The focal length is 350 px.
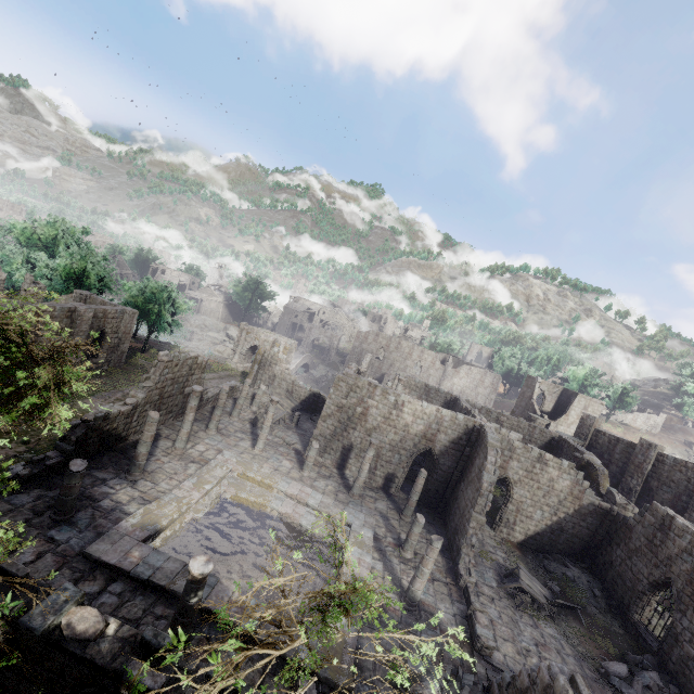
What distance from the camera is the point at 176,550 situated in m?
13.9

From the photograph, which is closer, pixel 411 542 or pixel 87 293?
pixel 411 542

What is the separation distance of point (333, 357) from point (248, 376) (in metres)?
42.5

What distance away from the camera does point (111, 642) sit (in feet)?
19.2

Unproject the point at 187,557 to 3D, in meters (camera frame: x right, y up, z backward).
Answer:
(-6.34, -8.36, -13.75)

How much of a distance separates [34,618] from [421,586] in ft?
44.0

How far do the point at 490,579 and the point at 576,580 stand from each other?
20.1 feet

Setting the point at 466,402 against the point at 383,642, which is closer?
the point at 383,642

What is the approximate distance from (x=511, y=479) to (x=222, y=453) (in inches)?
742

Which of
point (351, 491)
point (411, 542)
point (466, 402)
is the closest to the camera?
point (411, 542)

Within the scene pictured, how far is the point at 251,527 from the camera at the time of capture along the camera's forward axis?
54.6 ft

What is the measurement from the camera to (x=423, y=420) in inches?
950

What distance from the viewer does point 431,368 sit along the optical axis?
71312 millimetres

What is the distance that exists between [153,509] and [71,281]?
33588 mm

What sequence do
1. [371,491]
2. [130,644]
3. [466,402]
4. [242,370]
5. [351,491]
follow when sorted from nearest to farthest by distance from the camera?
1. [130,644]
2. [351,491]
3. [371,491]
4. [466,402]
5. [242,370]

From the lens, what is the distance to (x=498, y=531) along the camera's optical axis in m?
23.8

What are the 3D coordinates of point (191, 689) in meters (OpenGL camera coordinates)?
(-2.43, -5.34, -5.41)

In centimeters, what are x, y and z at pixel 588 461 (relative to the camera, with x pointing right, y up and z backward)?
(1837, -871, -2642)

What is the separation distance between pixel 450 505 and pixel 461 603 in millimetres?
6735

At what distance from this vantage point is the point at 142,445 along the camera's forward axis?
16297 mm

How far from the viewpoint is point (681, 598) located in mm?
16391

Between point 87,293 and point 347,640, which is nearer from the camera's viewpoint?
point 347,640

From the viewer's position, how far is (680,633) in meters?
15.9
